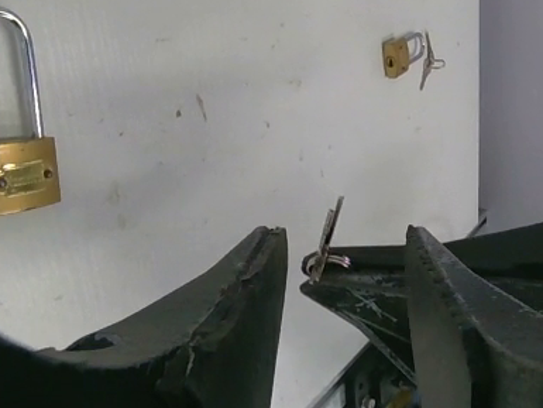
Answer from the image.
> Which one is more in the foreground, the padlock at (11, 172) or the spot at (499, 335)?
the spot at (499, 335)
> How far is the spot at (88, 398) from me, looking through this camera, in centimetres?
approximately 5.0 centimetres
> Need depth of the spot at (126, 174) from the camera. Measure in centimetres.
approximately 26.3 centimetres
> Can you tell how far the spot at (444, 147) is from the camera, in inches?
approximately 23.3 inches
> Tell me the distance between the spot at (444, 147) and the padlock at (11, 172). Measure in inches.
approximately 18.8 inches
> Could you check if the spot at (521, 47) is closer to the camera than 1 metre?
yes
